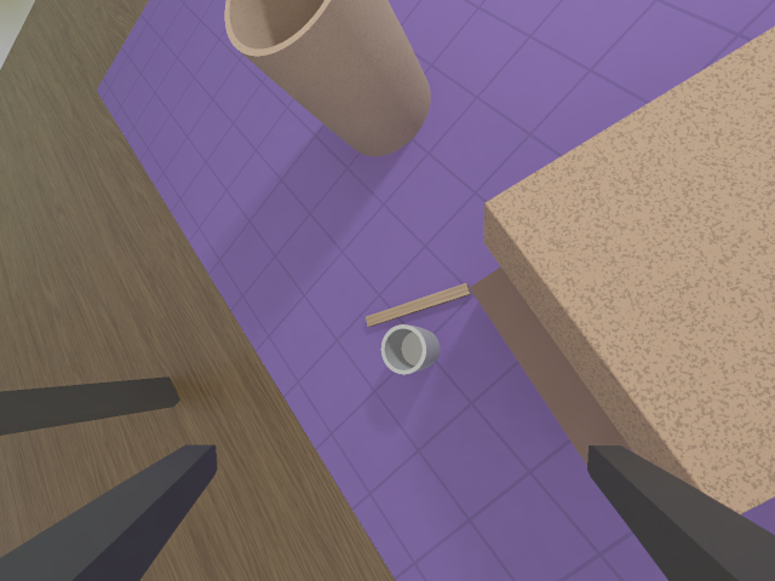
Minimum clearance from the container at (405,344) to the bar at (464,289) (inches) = 0.5
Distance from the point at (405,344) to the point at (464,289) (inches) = 2.4
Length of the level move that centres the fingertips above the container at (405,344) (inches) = 2.5
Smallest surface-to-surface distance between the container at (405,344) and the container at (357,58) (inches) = 5.9
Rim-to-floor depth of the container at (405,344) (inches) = 1.1
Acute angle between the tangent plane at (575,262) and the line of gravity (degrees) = 76
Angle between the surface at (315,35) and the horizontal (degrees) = 90
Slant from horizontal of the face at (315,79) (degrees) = 90
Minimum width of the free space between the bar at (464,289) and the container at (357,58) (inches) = 5.2
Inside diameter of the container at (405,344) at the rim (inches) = 1.1
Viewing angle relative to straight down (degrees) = 27
